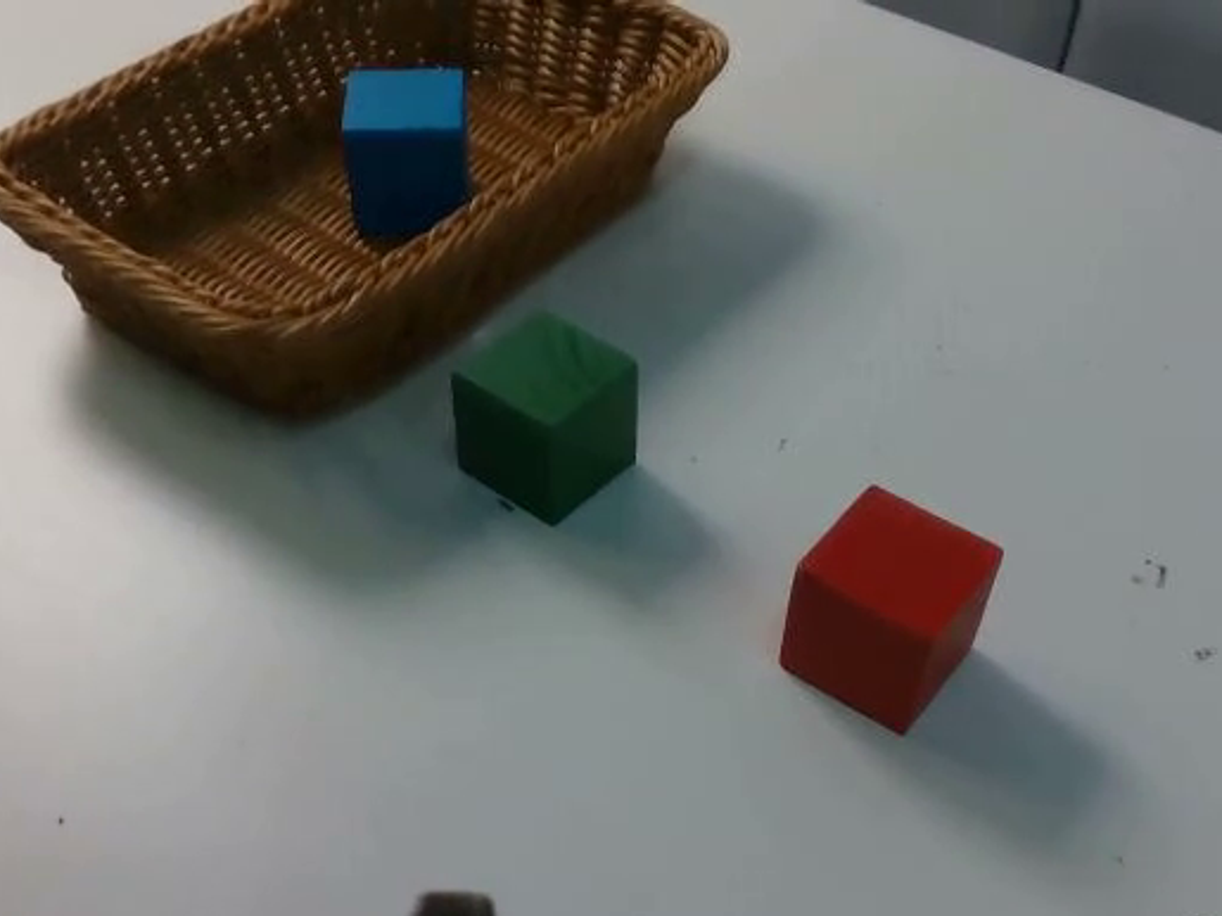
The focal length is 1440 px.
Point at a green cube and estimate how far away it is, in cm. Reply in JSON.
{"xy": [546, 414], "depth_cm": 50.6}
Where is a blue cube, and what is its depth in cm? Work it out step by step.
Location: (404, 150)
Edge pixels: (345, 155), (466, 155)
Size in pixels = 466 - 345 = 121 px
Actual size ~ 5.1 cm
Distance from the camera = focal length * actual size / size in pixels = 1440 * 5.1 / 121 = 60.7 cm
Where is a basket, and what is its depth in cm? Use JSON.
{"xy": [243, 333], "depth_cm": 50.7}
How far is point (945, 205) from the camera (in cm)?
67.8
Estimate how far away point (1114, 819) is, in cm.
45.8
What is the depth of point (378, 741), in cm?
47.6
